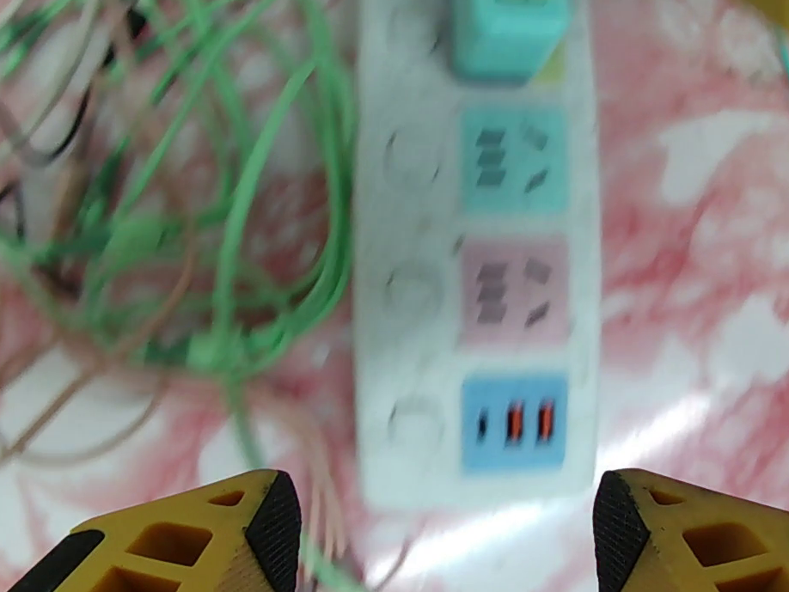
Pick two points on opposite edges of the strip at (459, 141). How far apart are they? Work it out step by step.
Physical size ≈ 7.6 cm
Edges: (357, 140), (597, 143)
Size in the image = √((597 − 357)² + (143 − 140)²) = 240 px
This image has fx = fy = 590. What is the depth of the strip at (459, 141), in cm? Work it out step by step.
Depth = focal length × physical size ÷ size in the image = 590 × 7.6 ÷ 240 = 18.7 cm
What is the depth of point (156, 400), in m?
0.197
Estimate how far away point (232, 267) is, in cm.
19.0
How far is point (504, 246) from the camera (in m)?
0.178
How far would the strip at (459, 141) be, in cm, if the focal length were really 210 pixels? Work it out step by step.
Depth = focal length × physical size ÷ size in the image = 210 × 7.6 ÷ 240 = 6.7 cm
